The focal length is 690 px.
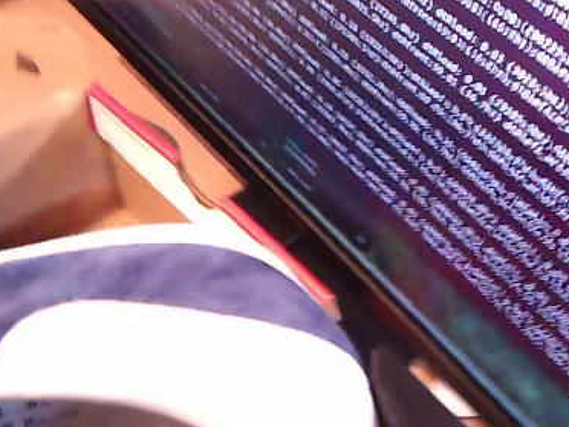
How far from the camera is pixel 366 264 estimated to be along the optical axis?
35.7cm

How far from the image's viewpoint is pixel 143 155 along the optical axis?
0.43 meters

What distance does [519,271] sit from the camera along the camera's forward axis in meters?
0.28

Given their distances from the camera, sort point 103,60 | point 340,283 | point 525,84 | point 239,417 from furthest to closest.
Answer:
point 103,60, point 340,283, point 525,84, point 239,417

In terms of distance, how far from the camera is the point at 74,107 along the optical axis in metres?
0.44

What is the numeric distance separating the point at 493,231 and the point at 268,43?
5.55 inches

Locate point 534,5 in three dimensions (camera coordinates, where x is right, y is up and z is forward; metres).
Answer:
(0.080, 0.067, 0.220)

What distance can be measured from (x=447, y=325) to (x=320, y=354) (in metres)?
0.24

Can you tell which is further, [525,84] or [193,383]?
[525,84]

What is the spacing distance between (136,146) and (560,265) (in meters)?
0.27

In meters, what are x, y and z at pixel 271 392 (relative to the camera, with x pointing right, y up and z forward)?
(-0.002, -0.025, 0.098)

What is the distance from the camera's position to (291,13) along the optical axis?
313 millimetres

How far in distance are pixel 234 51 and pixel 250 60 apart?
0.47 inches

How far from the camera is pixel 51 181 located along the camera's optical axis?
469 millimetres

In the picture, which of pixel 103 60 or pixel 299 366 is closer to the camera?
pixel 299 366

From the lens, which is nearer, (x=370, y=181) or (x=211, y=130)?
(x=370, y=181)

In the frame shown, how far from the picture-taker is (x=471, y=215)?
0.28 meters

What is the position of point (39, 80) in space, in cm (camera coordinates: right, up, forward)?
(-17.0, 9.3, 50.0)

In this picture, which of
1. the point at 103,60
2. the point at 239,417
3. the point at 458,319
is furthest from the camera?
the point at 103,60

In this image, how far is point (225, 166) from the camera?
415 mm

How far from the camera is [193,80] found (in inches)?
16.08
